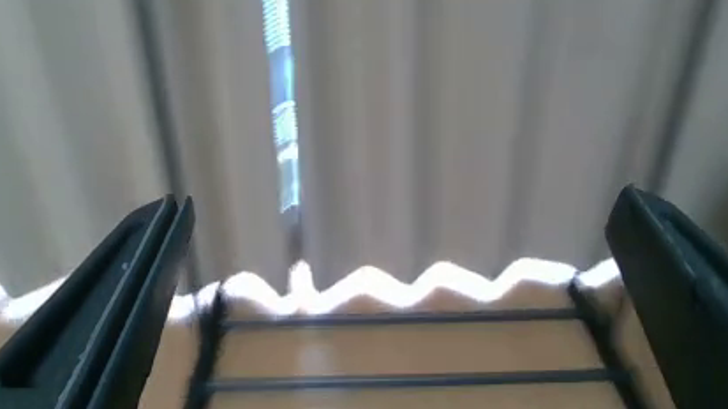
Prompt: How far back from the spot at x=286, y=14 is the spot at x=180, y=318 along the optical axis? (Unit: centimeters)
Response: about 22.9 cm

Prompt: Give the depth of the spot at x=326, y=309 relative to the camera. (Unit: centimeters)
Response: about 115.9 cm

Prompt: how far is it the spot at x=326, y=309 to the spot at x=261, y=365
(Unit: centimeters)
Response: about 18.8 cm

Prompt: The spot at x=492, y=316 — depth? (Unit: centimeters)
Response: about 112.4 cm

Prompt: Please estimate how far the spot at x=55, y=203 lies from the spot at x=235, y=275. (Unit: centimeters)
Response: about 37.0 cm

